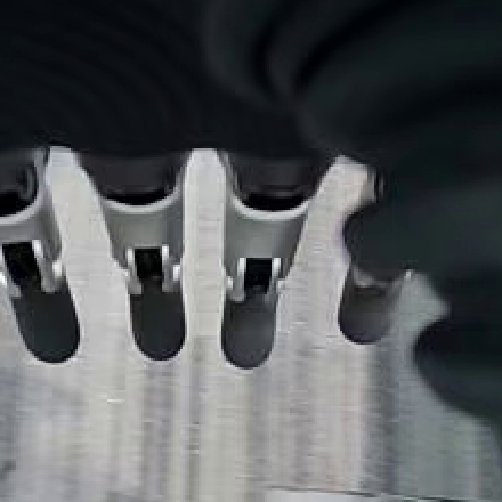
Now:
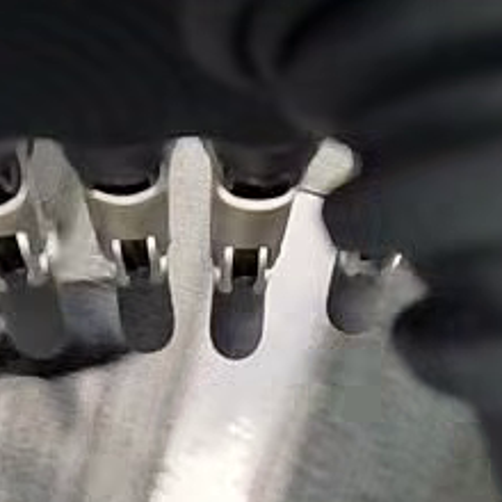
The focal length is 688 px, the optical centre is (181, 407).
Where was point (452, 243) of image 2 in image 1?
on the gripper
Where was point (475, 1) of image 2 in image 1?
on the gripper
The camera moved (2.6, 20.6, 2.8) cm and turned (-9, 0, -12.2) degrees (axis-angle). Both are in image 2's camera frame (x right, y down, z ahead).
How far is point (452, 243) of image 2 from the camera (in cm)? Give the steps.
In image 1: it moves with the camera, so can't triangulate
Estimated depth: about 6.0 cm
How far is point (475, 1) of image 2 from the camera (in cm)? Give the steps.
In image 1: it moves with the camera, so can't triangulate
Estimated depth: about 5.0 cm
